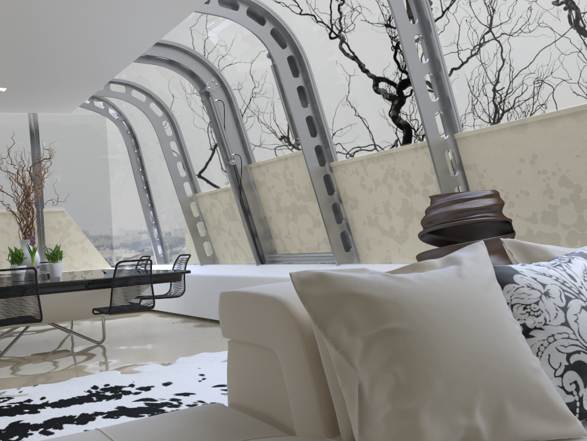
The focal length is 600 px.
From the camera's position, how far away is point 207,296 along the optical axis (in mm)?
7733

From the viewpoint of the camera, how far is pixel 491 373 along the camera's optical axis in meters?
1.37

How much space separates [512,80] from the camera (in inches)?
165

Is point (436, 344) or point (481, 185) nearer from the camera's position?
point (436, 344)

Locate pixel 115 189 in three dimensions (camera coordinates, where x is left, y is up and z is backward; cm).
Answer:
(289, 50, -968)

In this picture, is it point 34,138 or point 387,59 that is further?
point 34,138

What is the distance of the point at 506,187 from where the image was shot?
441 centimetres

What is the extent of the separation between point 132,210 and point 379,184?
5.59 metres

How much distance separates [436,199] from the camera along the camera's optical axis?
371 centimetres

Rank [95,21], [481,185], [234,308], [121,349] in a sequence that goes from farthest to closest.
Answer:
[121,349], [95,21], [481,185], [234,308]

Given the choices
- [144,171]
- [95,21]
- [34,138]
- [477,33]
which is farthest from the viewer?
[144,171]

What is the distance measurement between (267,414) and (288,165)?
4.76 metres

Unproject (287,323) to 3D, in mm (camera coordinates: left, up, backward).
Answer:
(18, -295, -1709)

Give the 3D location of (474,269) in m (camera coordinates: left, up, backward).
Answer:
(-0.48, -0.13, -1.59)

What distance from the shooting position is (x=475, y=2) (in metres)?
4.22

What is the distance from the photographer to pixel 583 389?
61.0 inches

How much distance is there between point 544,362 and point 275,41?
183 inches

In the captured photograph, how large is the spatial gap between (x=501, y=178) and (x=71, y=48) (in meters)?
3.97

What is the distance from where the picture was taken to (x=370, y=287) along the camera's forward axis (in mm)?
1477

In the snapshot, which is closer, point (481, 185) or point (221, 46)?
point (481, 185)

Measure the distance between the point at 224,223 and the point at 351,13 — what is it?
146 inches

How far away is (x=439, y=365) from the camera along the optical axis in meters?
1.35

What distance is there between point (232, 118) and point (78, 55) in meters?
1.90
